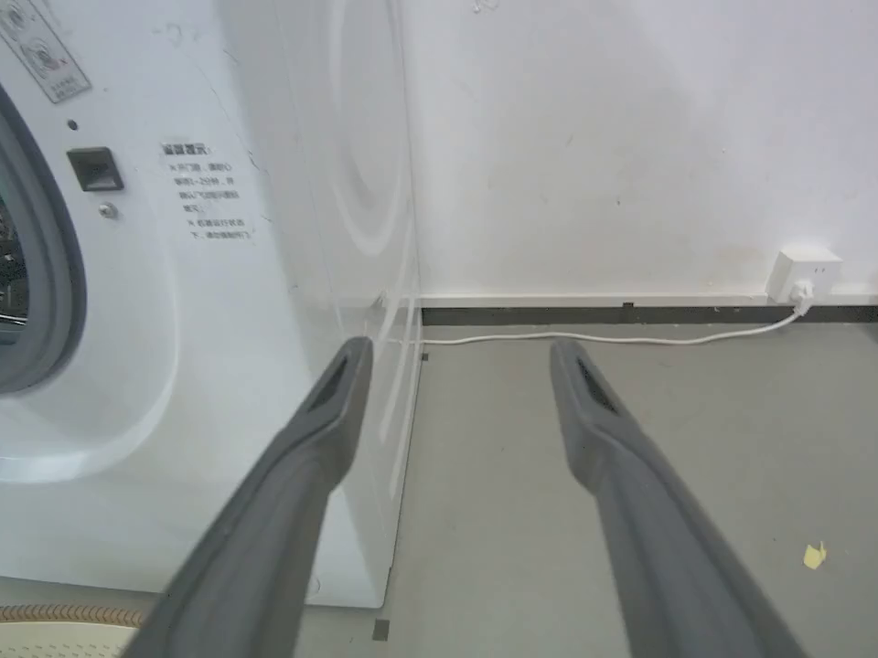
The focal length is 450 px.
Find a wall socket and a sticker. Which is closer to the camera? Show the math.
Wall socket: at (805, 263), depth ≈ 76.6 cm
Sticker: at (58, 71), depth ≈ 20.0 cm
Depths: 20.0 < 76.6
Closer: sticker
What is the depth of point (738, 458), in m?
0.626
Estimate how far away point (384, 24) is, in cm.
49.4
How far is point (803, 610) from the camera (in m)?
0.465
